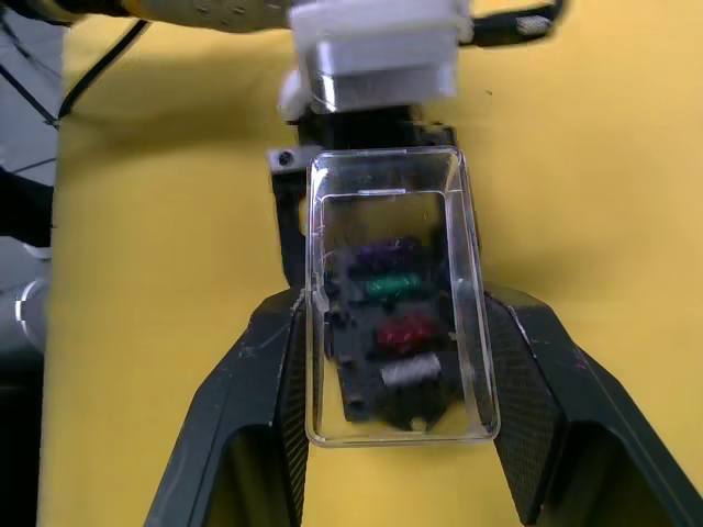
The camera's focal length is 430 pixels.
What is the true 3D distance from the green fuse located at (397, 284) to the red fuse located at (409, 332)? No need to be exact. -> 0.01 m
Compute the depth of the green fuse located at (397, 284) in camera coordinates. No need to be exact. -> 0.10 m
